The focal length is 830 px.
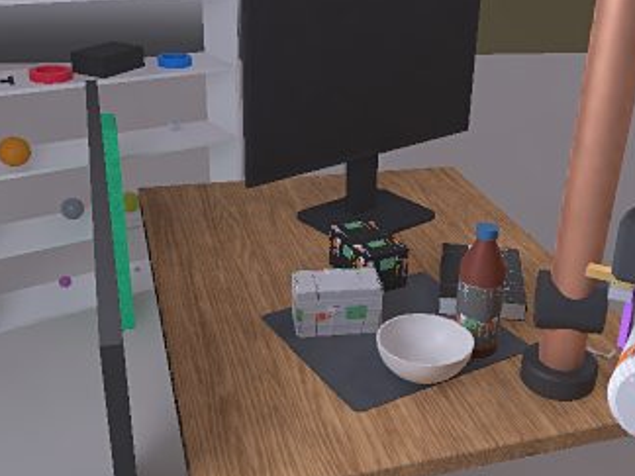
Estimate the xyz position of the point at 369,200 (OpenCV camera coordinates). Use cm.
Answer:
(9.8, -6.9, 154.5)

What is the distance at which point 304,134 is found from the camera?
4.516ft

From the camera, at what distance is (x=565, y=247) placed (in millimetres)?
961

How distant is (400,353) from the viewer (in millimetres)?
1113

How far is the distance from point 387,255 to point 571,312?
13.57 inches

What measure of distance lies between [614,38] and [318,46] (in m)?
0.60

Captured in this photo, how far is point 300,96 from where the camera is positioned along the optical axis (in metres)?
1.34

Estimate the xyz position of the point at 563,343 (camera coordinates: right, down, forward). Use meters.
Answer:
(0.308, 0.133, 1.017)

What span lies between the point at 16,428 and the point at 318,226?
1055 millimetres

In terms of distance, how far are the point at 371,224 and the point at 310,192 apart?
1.066 ft

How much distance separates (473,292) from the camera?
3.539 ft

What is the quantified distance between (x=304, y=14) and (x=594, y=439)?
0.75m

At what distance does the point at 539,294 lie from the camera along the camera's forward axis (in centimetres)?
100.2

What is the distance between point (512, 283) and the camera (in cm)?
125.4

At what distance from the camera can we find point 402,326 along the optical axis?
112.4cm

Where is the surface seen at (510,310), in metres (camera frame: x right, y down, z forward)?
(0.285, 0.107, 1.206)

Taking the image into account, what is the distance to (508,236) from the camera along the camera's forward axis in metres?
1.48
